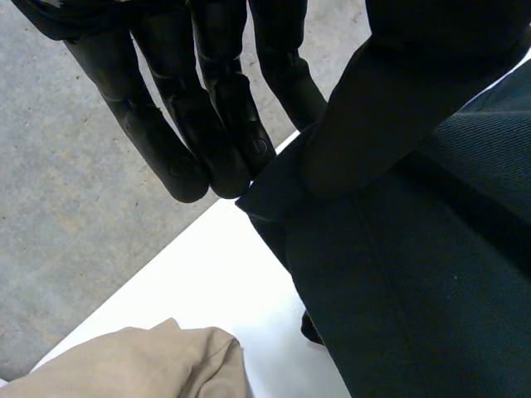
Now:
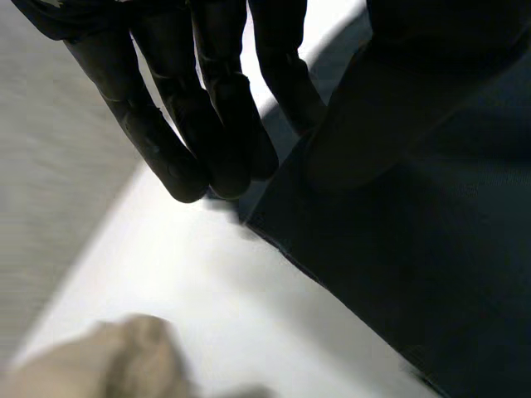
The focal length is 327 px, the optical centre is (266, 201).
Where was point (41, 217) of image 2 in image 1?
[161, 211]
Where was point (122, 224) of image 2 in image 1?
[233, 239]
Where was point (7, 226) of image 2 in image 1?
[133, 211]
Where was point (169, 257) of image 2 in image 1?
[276, 290]
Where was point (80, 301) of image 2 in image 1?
[174, 303]
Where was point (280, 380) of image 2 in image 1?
out of view
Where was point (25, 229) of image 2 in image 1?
[145, 217]
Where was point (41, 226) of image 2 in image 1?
[159, 219]
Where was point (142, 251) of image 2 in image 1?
[248, 274]
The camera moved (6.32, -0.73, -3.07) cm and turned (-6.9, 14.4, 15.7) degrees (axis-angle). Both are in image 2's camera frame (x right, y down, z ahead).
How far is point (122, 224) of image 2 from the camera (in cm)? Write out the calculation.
In image 1: (233, 239)
Lens distortion: small
Without the rotation = (233, 239) rotated by (6.9, -14.4, -15.7) degrees = (155, 220)
Disparity in x = 155 - 122 = 33 px
Pixels from centre = 155 - 266 = -111 px
Depth = (focal length · move right - pixels from centre · move ahead) / disparity = (327 · 6.32 - (-111) · (-3.07)) / 33 = (2066.64 - 340.77) / 33 = 1725.87 / 33 = 52.3 cm
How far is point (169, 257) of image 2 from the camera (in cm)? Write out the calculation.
In image 1: (276, 290)
Lens distortion: small
Without the rotation = (276, 290) rotated by (6.9, -14.4, -15.7) degrees = (213, 255)
Disparity in x = 213 - 169 = 44 px
Pixels from centre = 213 - 266 = -53 px
Depth = (focal length · move right - pixels from centre · move ahead) / disparity = (327 · 6.32 - (-53) · (-3.07)) / 44 = (2066.64 - 162.71) / 44 = 1903.93 / 44 = 43.3 cm
